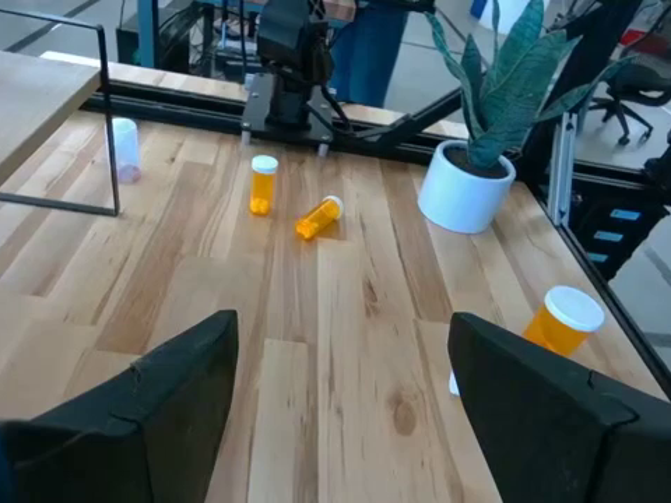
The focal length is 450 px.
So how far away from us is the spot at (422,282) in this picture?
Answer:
47.4 cm.
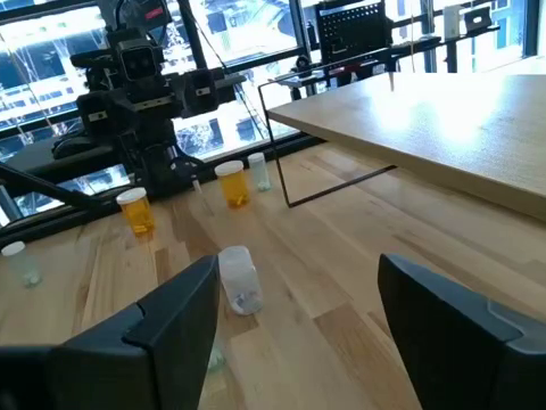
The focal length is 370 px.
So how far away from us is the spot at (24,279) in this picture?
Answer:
50.1 cm.
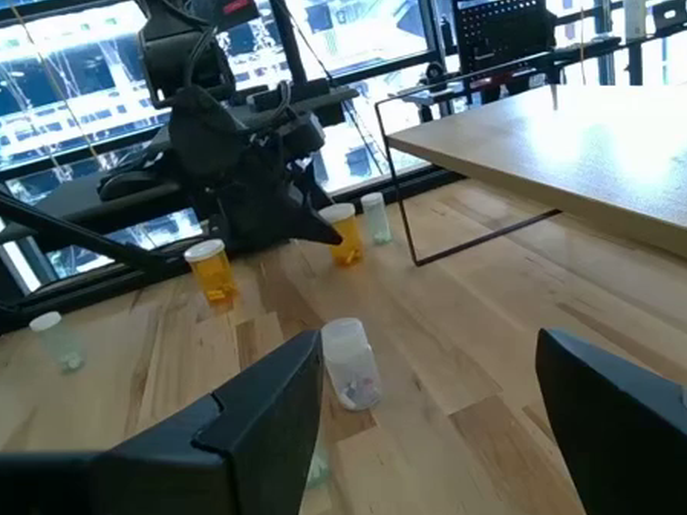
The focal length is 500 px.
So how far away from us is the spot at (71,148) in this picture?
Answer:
306.9 cm.
